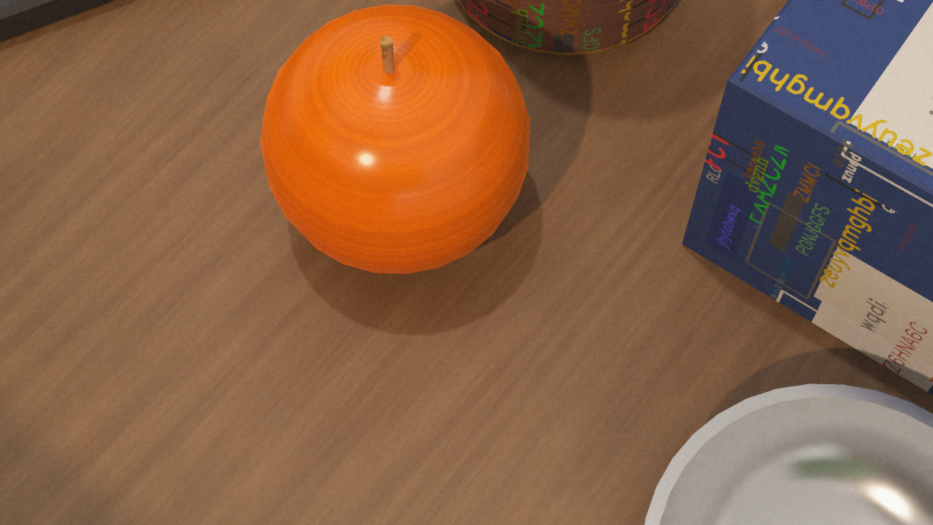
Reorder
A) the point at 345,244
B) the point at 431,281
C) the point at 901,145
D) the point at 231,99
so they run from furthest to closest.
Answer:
1. the point at 231,99
2. the point at 431,281
3. the point at 345,244
4. the point at 901,145

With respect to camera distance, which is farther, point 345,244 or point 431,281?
point 431,281

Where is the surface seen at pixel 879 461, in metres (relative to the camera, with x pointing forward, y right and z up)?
(0.307, 0.091, -0.044)

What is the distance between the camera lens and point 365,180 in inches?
11.69

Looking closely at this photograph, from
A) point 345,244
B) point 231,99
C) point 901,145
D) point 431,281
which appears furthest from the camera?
point 231,99

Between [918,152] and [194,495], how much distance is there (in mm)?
173

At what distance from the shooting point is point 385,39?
291 millimetres

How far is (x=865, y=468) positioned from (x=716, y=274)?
0.06 metres

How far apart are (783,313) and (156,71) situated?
173 millimetres

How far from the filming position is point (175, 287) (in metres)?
0.34

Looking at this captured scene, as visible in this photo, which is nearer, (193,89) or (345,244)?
(345,244)

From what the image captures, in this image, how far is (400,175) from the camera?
0.30m

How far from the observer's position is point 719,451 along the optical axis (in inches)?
11.87

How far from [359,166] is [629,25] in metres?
0.10

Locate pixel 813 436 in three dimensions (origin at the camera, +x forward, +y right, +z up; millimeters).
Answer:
(307, 76, -38)

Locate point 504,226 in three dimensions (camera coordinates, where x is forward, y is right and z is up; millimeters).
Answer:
(347, 9, 9)

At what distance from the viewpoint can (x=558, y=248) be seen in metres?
0.34

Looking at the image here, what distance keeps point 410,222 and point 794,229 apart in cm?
8.4

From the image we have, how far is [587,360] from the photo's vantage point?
331 millimetres

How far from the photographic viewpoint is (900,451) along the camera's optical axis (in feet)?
1.00

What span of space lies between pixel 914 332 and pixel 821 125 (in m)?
0.06

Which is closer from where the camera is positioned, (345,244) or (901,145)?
(901,145)

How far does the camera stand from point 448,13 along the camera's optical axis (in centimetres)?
37.7
